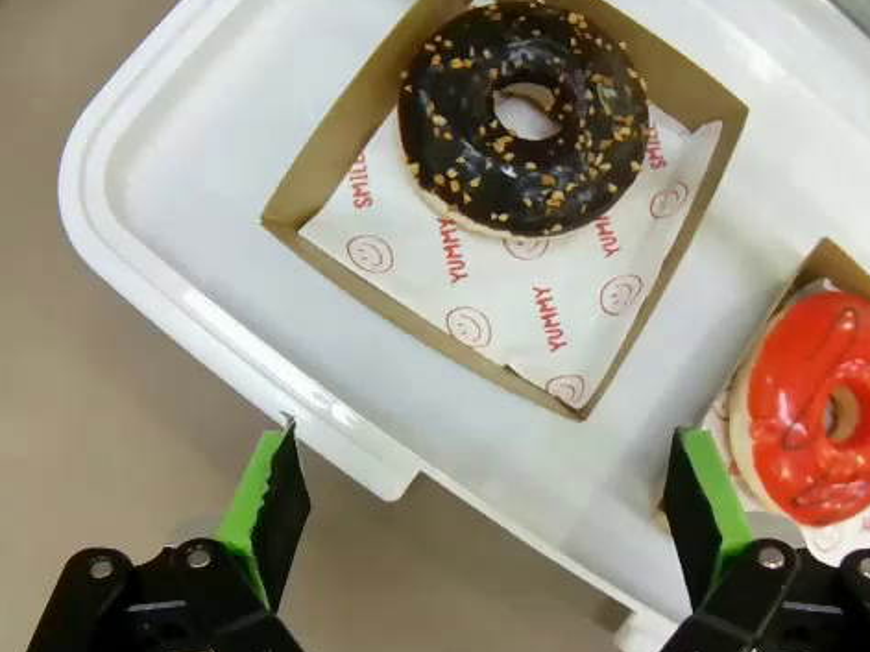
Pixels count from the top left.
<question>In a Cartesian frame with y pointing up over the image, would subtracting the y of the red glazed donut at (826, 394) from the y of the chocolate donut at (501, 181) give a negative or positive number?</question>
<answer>positive</answer>
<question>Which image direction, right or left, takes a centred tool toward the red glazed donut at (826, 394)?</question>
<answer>right</answer>
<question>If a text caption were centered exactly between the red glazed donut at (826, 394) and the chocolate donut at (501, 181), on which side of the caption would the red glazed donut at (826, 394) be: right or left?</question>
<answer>right</answer>
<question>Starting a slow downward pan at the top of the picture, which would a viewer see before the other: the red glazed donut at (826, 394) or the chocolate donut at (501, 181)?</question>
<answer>the chocolate donut</answer>
